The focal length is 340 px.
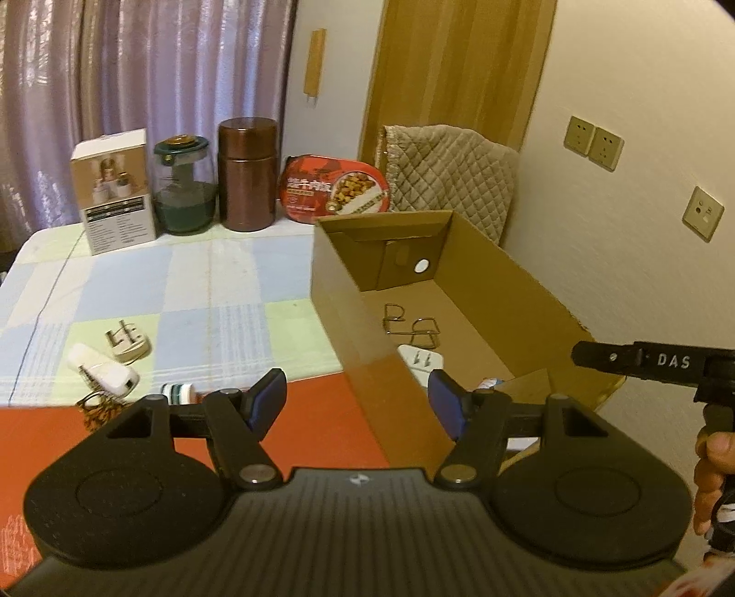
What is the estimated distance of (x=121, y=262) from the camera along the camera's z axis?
48.3 cm

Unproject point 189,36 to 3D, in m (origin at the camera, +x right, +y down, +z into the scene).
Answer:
(-0.666, -1.005, 0.942)

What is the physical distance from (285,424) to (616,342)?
81.5 centimetres

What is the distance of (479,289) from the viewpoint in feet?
1.543

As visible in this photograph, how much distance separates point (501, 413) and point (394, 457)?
0.816ft

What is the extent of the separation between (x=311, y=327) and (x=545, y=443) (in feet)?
1.318

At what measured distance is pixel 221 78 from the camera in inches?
43.24

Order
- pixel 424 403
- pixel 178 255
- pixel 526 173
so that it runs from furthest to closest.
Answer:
pixel 526 173, pixel 178 255, pixel 424 403

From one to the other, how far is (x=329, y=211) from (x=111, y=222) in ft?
1.337

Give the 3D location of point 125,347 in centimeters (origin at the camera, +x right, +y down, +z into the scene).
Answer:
(-28.2, 6.6, 34.1)

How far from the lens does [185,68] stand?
1023 millimetres

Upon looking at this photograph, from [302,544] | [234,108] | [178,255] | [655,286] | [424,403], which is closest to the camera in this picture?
[302,544]

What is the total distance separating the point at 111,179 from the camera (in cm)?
43.0

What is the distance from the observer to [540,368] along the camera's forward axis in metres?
0.379

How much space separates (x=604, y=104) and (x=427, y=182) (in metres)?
0.526

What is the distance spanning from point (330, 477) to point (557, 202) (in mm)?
974

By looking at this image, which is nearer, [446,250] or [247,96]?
[446,250]

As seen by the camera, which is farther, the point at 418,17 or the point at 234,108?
the point at 234,108

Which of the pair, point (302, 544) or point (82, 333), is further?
point (82, 333)

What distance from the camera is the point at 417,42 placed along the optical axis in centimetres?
58.8

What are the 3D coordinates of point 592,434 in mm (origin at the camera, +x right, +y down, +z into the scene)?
(61, 37, 68)

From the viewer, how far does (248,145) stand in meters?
0.519

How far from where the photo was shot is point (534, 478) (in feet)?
0.177
